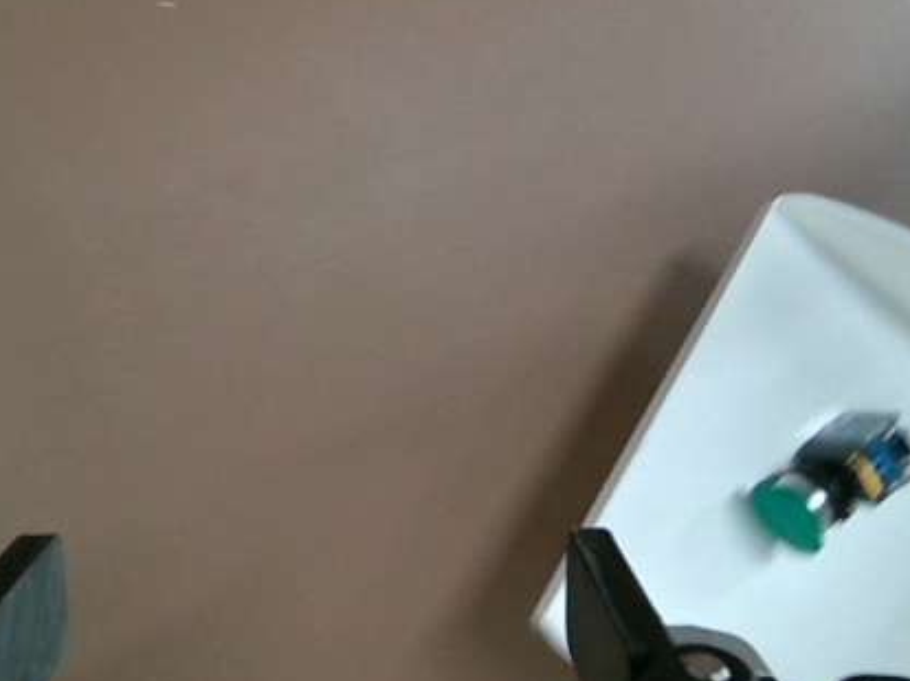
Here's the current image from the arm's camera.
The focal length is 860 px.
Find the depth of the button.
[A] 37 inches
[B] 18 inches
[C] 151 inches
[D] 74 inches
B
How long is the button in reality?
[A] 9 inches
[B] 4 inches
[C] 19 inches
B
